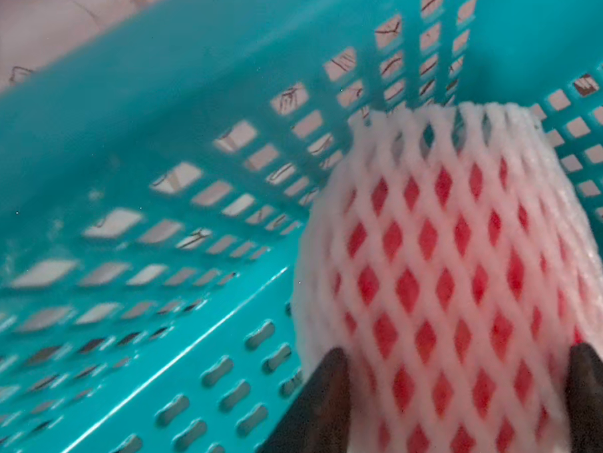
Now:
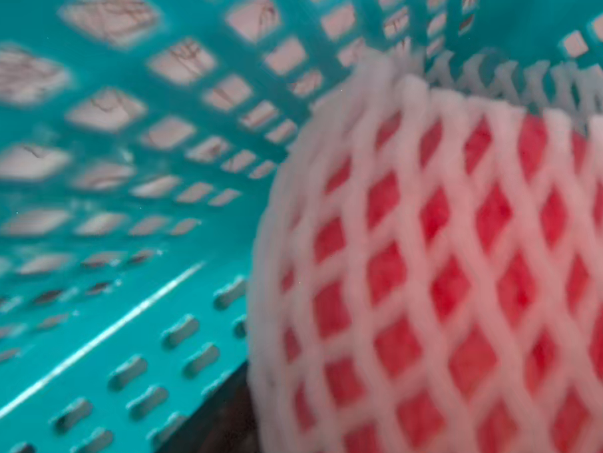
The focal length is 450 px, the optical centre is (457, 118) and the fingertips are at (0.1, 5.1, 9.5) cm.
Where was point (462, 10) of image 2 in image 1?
[448, 76]
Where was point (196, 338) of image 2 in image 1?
[230, 377]
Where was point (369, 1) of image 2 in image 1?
[375, 78]
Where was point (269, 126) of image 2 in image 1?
[288, 183]
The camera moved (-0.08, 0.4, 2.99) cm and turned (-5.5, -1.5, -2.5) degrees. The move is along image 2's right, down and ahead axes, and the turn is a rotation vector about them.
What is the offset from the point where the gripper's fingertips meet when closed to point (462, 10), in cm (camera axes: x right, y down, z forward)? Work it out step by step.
Match in image 1: (448, 76)
Lens distortion: small, but non-square pixels can throw off triangulation
Depth by eye ≈ 11.0 cm
Right of the camera = (x - centre x) * depth / focal length = (462 - 457) * 11.0 / 450 = 0.1 cm
Down from the camera = (y - centre y) * depth / focal length = (10 - 118) * 11.0 / 450 = -2.6 cm
From the fingertips = (right, down, depth) - fingertips = (0.1, -2.6, 11.0) - (0.1, 5.1, 9.5) = (0.0, -7.7, 1.5) cm
Between the fingers? no
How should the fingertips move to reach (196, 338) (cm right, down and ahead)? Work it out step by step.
Match in image 1: (230, 377)
Lens distortion: small
Without the rotation = (230, 377) rotated by (5.5, 1.5, 2.5) degrees = (245, 310)
Parallax in x = 245 - 196 = 49 px
Pixels from centre = 245 - 457 = -212 px
Depth = (focal length * move right - pixels from centre * move ahead) / parallax = (450 * (-0.08) - (-212) * 2.99) / 49 = (-36 - (-633.88)) / 49 = 597.88 / 49 = 12.2 cm
Right of the camera ≈ -7.1 cm
Down from the camera ≈ 5.6 cm
From the fingertips = (right, down, depth) - fingertips = (-7.1, 5.6, 12.2) - (0.1, 5.1, 9.5) = (-7.2, 0.5, 2.7) cm
Between the fingers? no
